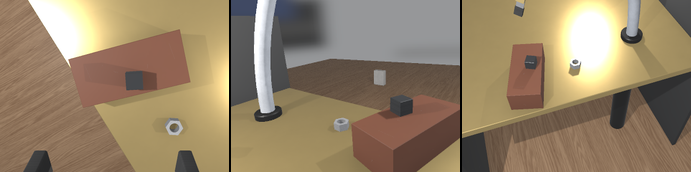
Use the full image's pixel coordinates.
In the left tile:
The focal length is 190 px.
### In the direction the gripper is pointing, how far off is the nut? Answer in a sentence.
Only counting the approach direction, the nut is forward of the fingertip plane by 275 millimeters.

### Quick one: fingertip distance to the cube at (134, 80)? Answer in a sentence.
The straight-line distance between the gripper tips and the cube at (134, 80) is 238 millimeters.

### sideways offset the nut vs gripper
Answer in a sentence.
I need to move sideways to line up with the nut, and the move is 135 millimeters to the right.

